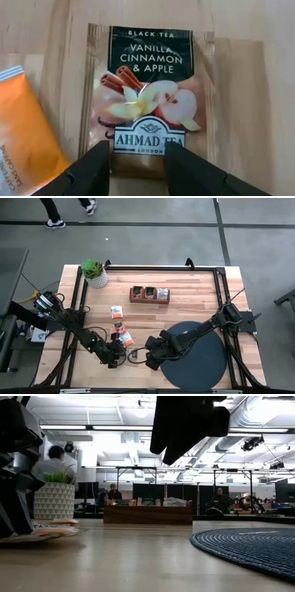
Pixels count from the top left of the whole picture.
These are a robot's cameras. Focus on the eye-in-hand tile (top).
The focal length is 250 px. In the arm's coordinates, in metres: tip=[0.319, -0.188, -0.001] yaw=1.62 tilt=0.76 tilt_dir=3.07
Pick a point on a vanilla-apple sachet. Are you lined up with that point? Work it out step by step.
Vanilla-apple sachet: pixel (148, 87)
Where the gripper would land if lowered vertically: (141, 155)
Error right in the image ~ 0.004 m
Error up in the image ~ 0.032 m
Image right, in the arm's axes = (cos(yaw), sin(yaw)) = (cos(1.62), sin(1.62)) = (-0.049, 0.999)
Image up, in the arm's axes = (-sin(yaw), cos(yaw)) = (-0.999, -0.049)
Move = error right * image right + error up * image up = 0.004 * (-0.049, 0.999) + 0.032 * (-0.999, -0.049) = (-0.032, 0.002) m
Target = tip + move = (0.319, -0.188) + (-0.032, 0.002) = (0.287, -0.186) m
Distance to move = sqrt((-0.032)**2 + 0.002**2) = 0.032 m
Lined up (within 0.02 m)? 0.032 >= 0.02, so no
